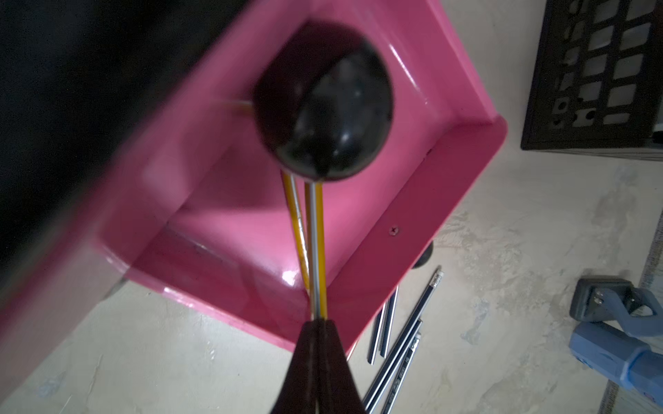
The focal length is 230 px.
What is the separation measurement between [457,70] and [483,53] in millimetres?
144

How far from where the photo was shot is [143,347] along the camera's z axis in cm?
19.5

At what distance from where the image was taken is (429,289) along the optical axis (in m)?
0.257

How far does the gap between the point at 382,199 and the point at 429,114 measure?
65 mm

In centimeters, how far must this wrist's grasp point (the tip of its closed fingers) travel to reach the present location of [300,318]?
5.6

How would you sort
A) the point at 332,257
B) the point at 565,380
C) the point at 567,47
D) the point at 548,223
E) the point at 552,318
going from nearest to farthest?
1. the point at 332,257
2. the point at 567,47
3. the point at 548,223
4. the point at 552,318
5. the point at 565,380

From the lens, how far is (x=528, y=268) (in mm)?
293

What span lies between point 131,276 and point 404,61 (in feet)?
0.592

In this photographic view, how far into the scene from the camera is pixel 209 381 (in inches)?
8.46

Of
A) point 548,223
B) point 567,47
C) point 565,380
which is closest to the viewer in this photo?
point 567,47

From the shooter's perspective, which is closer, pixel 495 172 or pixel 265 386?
pixel 265 386

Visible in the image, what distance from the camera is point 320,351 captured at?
0.079 metres

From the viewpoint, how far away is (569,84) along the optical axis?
21.7cm

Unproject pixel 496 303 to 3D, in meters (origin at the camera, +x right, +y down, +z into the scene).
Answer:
(0.216, 0.118, 0.289)

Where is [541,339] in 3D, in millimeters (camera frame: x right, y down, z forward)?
(307, 181, 324)

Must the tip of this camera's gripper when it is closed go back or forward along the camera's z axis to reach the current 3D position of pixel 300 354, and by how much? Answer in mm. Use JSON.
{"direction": "back", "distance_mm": 22}

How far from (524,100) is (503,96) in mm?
29

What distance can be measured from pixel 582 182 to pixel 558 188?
41mm

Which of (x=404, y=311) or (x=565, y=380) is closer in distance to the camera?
(x=404, y=311)

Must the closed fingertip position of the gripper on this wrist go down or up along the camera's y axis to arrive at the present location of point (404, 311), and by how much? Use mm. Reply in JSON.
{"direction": "down", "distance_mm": 62}

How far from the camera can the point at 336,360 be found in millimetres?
71

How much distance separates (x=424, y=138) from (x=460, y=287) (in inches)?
7.54

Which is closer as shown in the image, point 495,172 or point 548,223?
point 495,172

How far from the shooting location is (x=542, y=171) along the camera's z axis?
0.271 metres

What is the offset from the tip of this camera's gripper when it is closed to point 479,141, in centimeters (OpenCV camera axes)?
(9.5, -8.5, 4.6)

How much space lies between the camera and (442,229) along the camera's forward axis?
0.249 metres

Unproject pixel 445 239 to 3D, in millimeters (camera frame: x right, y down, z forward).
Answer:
(133, 38, 252)
